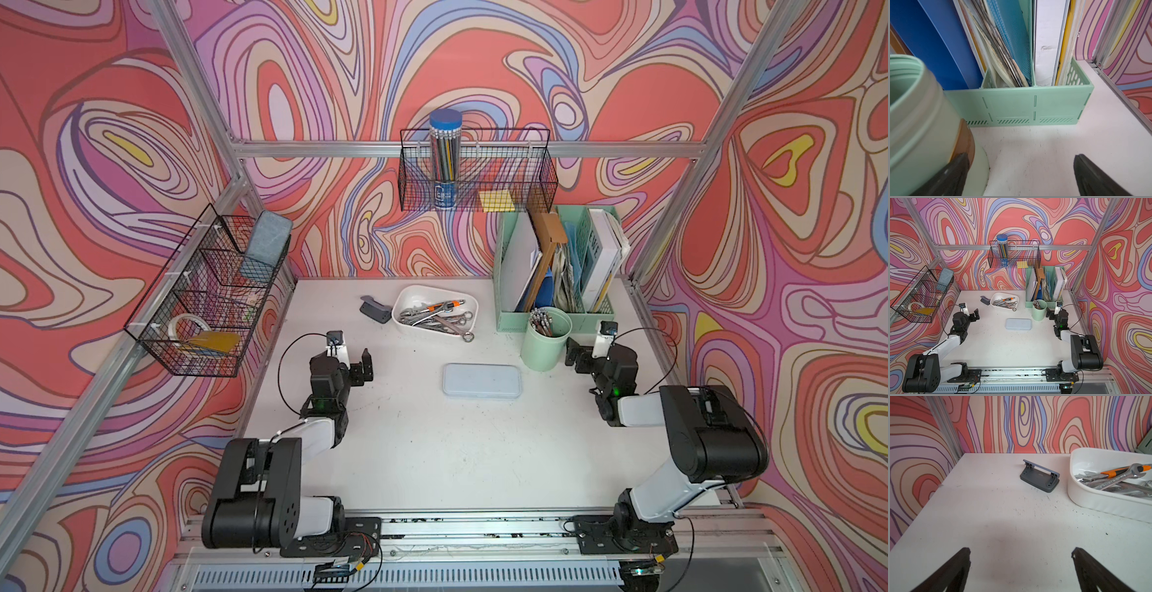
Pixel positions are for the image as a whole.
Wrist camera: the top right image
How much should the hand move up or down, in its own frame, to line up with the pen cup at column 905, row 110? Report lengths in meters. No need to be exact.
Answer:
up: 0.05 metres
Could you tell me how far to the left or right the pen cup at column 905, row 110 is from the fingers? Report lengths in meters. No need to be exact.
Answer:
left: 0.07 metres
